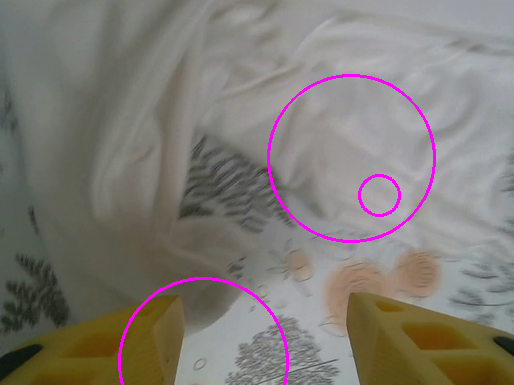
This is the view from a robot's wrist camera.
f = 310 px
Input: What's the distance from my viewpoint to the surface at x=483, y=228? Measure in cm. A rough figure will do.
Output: 20
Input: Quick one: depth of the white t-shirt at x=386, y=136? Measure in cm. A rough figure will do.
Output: 19
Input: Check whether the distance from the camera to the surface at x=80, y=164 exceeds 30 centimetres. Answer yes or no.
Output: no
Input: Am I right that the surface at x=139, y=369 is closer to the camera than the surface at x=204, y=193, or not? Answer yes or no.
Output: yes
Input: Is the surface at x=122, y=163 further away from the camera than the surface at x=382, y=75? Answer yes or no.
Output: no
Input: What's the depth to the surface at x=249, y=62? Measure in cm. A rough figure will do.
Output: 17
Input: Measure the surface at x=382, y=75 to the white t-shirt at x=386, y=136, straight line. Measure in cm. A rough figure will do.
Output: 4
